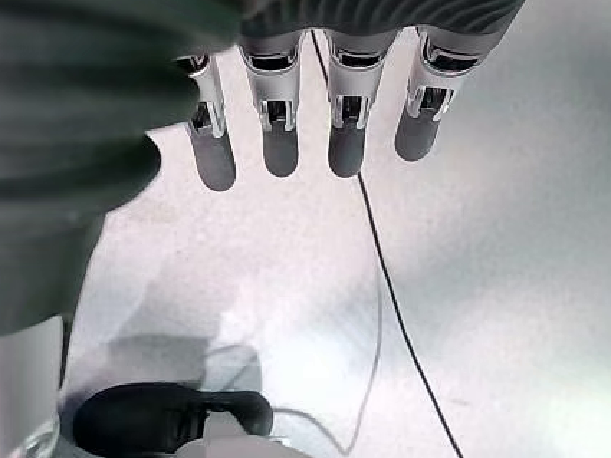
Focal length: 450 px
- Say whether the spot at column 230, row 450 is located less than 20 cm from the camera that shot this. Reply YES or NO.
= NO
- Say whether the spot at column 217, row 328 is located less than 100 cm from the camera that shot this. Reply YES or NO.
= YES
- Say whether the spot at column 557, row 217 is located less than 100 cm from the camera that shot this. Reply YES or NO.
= YES
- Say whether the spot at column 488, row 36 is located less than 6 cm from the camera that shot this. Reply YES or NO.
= NO
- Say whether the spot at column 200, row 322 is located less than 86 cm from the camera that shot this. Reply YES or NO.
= YES
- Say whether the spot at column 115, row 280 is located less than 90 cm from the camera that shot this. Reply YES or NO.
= YES
